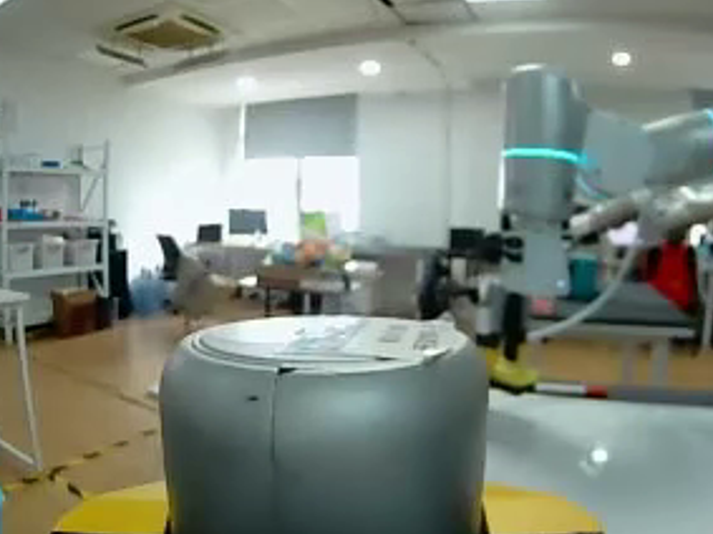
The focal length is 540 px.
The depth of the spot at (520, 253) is 0.62m.
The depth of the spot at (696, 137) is 0.63m.
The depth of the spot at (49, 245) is 4.12m.
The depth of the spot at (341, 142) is 5.17m.
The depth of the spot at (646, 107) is 4.31m.
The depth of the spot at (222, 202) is 5.92m.
